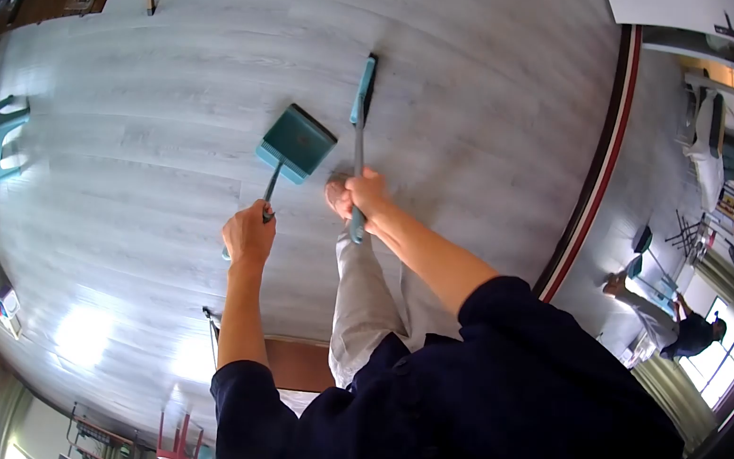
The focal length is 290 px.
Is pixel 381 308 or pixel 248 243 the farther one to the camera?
pixel 381 308

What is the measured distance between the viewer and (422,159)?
46.47 inches

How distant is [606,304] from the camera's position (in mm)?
1932

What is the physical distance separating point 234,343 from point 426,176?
1.05 m

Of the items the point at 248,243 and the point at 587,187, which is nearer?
the point at 248,243

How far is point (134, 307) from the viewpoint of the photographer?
118.1 centimetres

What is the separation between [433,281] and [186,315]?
4.682 feet

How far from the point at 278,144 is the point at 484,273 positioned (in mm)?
895

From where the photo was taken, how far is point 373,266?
77.7 cm

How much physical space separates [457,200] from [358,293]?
31.46 inches

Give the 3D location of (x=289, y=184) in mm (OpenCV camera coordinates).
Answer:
(-294, -172, 1071)

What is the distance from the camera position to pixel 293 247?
1.24m

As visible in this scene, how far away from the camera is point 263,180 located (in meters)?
1.06

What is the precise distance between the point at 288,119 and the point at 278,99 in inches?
3.47

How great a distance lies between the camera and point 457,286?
0.36 m

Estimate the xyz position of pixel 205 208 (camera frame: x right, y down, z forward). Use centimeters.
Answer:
(-67.8, -9.4, 108.4)

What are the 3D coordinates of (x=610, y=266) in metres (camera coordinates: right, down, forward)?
(1.953, 0.262, 1.707)

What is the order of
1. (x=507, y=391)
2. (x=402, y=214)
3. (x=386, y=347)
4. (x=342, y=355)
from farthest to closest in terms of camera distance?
(x=342, y=355), (x=386, y=347), (x=402, y=214), (x=507, y=391)

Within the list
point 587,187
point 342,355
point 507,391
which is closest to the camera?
point 507,391

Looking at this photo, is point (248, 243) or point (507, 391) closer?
point (507, 391)

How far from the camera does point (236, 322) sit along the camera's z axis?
13.85 inches

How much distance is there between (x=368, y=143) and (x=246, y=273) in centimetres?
84.9

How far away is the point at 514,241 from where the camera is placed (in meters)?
1.44
